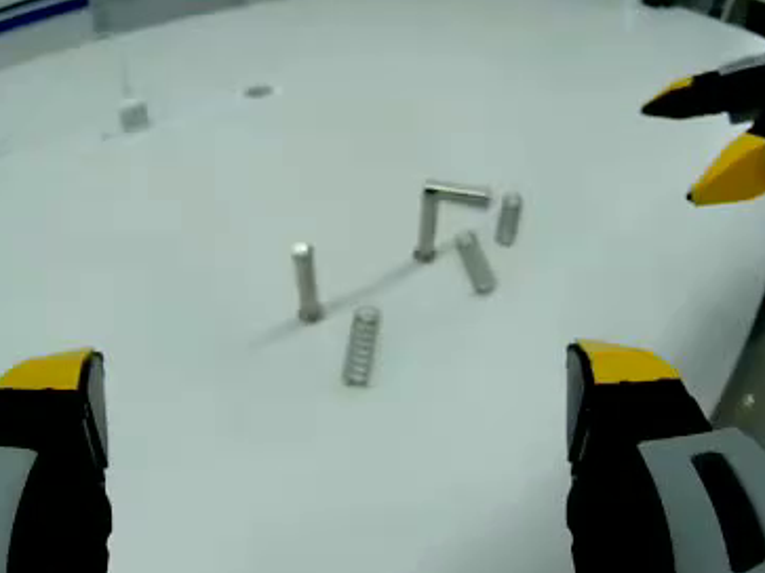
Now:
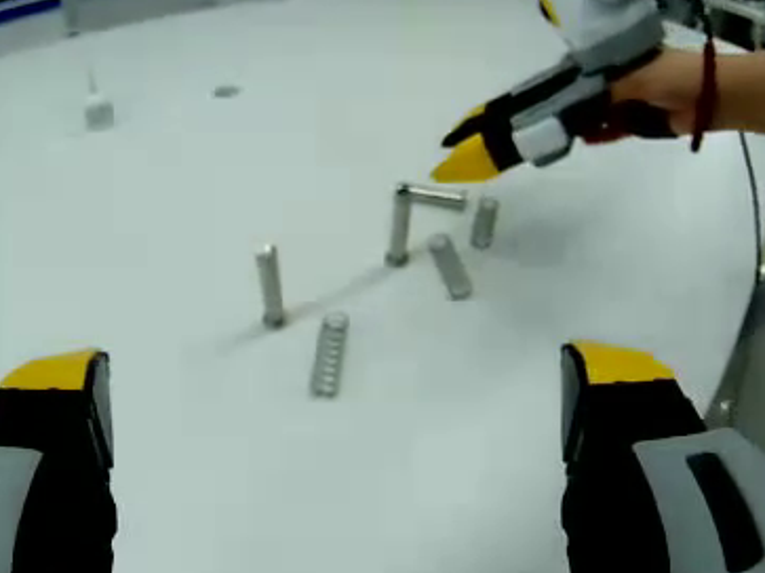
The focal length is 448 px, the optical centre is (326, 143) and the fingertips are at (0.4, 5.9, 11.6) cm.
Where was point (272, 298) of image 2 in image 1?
[308, 294]
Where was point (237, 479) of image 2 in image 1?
[270, 466]
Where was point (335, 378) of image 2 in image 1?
[367, 369]
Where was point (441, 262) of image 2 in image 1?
[467, 258]
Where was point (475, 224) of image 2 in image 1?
[499, 221]
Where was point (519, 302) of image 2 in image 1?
[540, 296]
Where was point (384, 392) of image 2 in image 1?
[413, 385]
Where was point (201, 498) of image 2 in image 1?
[234, 485]
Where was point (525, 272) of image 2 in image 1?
[547, 267]
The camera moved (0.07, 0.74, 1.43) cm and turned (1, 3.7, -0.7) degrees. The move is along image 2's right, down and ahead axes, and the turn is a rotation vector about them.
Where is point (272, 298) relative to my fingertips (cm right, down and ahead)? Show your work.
Same point in image 1: (308, 294)
Lens distortion: small
With the camera's turn undone = (308, 294) rotated by (-1, -3.7, 0.7) degrees = (277, 303)
Shift in x = 277 - 272 = 5 px, too small to triangulate
Depth by eye ≈ 24.0 cm
Right of the camera ≈ -3.0 cm
Down from the camera ≈ 8.7 cm
Offset = (right, down, depth) - fingertips = (-3.0, 8.7, 24.0) - (0.4, 5.9, 11.6) = (-3.4, 2.8, 12.4) cm
If I closed now, would that point be between the fingertips? no
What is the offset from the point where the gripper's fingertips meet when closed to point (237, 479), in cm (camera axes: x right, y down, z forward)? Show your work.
Same point in image 1: (270, 466)
Lens distortion: too large to triangulate
Depth by eye ≈ 16.4 cm
Right of the camera ≈ -4.2 cm
Down from the camera ≈ 15.8 cm
Offset = (right, down, depth) - fingertips = (-4.2, 15.8, 16.4) - (0.4, 5.9, 11.6) = (-4.6, 9.9, 4.8) cm
If I closed now, would that point be between the fingertips? no
